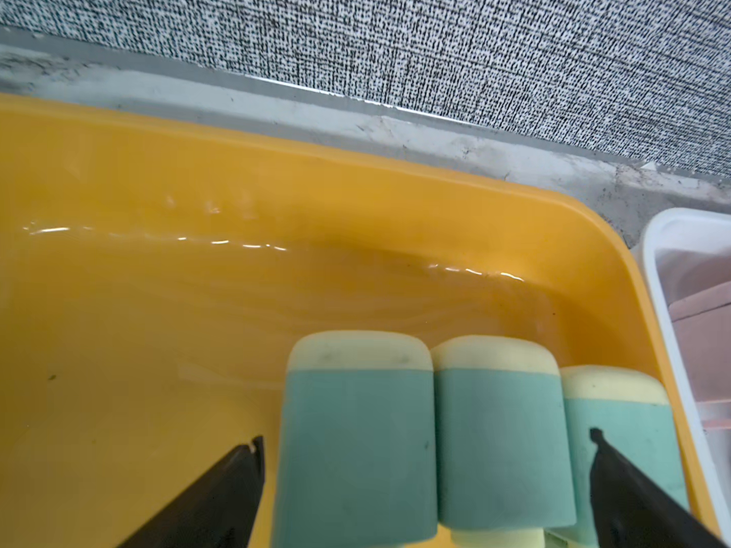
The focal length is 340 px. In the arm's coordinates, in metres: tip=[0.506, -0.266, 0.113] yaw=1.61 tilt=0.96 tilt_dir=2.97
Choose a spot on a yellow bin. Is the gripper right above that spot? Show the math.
Yellow bin: pixel (136, 253)
Where the gripper would land: (403, 458)
Error right in the picture ≈ -0.131 m
Error up in the picture ≈ 0.091 m
Picture right, in the arm's axes = (cos(yaw), sin(yaw)) = (cos(1.61), sin(1.61)) = (-0.039, 0.999)
Picture up, in the arm's axes = (-sin(yaw), cos(yaw)) = (-0.999, -0.039)
Move = error right · picture right + error up · picture up = -0.131 · (-0.039, 0.999) + 0.091 · (-0.999, -0.039) = (-0.086, -0.134) m
Target = tip + move = (0.506, -0.266) + (-0.086, -0.134) = (0.420, -0.400) m
Length of the move = √((-0.086)² + (-0.134)²) = 0.159 m
Lined up (within 0.02 m)? 0.159 ≥ 0.02, so no
